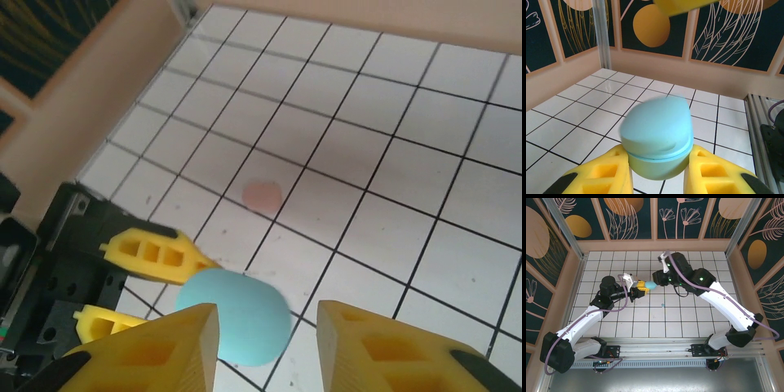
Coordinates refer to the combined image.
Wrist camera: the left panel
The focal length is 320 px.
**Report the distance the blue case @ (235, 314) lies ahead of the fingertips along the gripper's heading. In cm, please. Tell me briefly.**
Approx. 4.4 centimetres.

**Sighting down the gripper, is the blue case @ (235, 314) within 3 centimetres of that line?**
No

